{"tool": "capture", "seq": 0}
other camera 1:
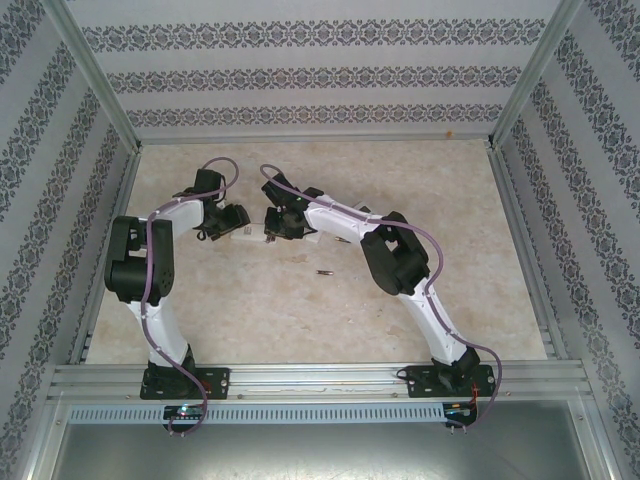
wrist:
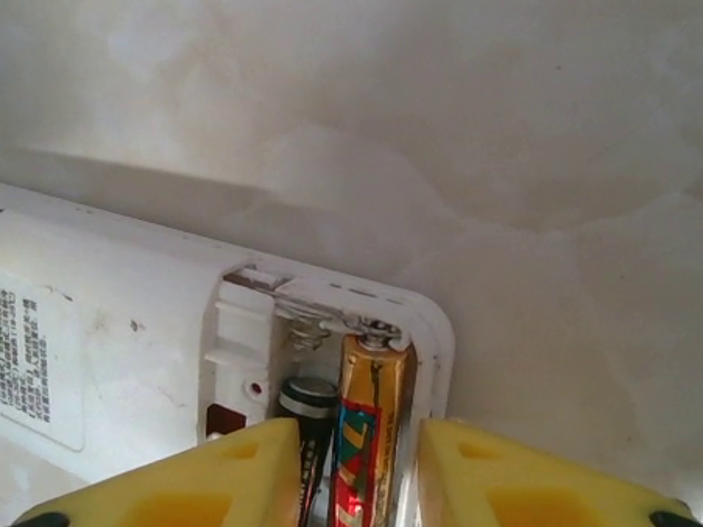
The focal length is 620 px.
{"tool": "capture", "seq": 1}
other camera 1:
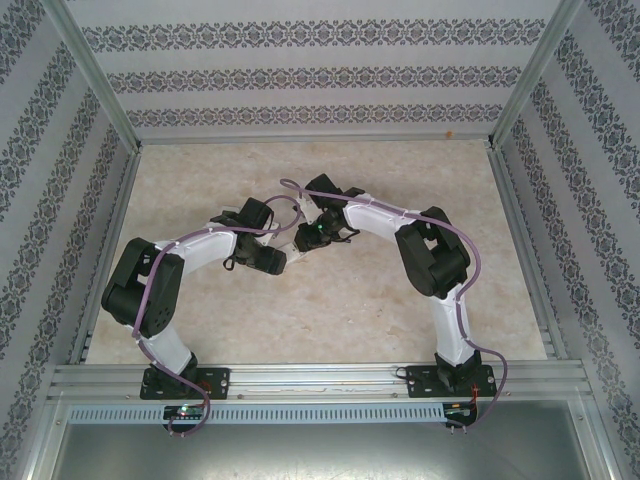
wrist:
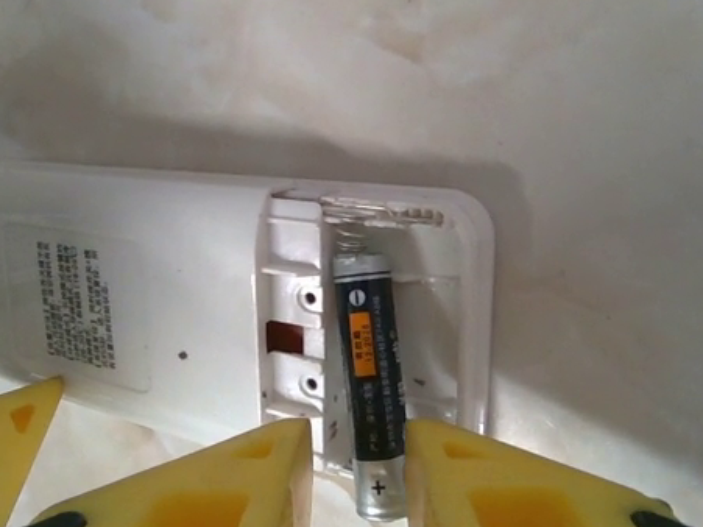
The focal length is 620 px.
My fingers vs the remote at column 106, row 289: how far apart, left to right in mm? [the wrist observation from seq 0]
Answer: left 44
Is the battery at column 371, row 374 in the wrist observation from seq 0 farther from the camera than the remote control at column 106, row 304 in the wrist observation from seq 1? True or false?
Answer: False.
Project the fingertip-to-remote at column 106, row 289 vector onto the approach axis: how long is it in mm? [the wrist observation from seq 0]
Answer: 23
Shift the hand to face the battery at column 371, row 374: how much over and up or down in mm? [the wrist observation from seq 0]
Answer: right 2, up 13
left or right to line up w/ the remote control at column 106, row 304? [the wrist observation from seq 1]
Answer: left
